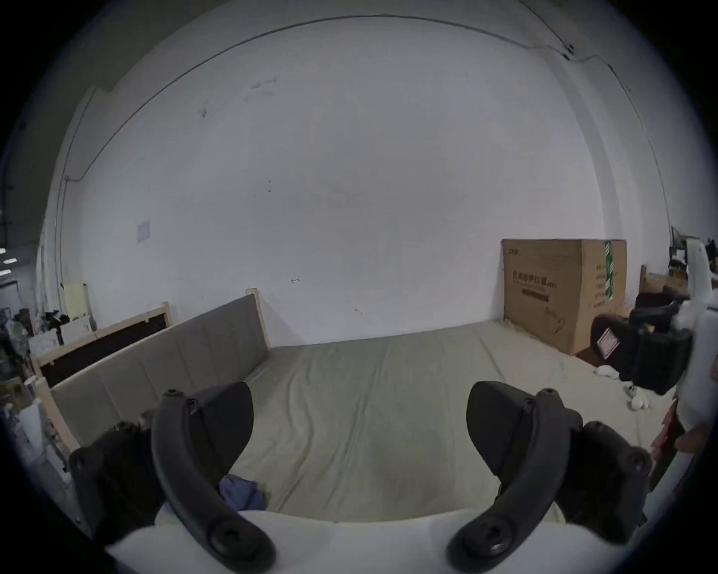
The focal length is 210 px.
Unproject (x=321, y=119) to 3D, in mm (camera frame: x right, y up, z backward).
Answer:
(-224, 999, -987)

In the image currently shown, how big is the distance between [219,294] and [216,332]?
1.874 ft

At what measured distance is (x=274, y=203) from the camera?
1092 mm

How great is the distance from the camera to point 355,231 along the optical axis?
1110mm

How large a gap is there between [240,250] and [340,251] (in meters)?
0.62

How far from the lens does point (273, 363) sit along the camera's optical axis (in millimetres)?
1006

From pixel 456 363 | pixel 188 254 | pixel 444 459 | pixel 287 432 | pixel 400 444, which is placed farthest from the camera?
pixel 188 254

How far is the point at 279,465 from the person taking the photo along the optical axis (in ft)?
1.31

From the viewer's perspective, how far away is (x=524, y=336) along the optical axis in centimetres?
85.5

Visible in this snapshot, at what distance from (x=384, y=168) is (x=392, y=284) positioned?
64.2cm

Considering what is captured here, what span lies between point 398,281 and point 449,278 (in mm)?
299

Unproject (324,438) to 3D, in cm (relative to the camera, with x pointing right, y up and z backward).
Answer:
(-10.0, -42.7, -49.9)

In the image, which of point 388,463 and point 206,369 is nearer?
point 388,463

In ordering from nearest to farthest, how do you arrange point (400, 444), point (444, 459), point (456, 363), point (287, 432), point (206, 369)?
point (444, 459) → point (400, 444) → point (287, 432) → point (206, 369) → point (456, 363)

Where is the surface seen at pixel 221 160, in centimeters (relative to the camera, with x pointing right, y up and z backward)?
(-90.3, 83.5, -104.1)

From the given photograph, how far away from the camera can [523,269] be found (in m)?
0.93

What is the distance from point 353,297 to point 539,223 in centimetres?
131.9

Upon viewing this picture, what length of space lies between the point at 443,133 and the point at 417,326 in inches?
45.85

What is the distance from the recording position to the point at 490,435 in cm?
6.2

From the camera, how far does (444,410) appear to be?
54.6 cm

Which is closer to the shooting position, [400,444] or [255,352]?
[400,444]

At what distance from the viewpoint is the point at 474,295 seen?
3.769ft

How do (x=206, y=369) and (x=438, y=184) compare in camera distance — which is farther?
(x=438, y=184)
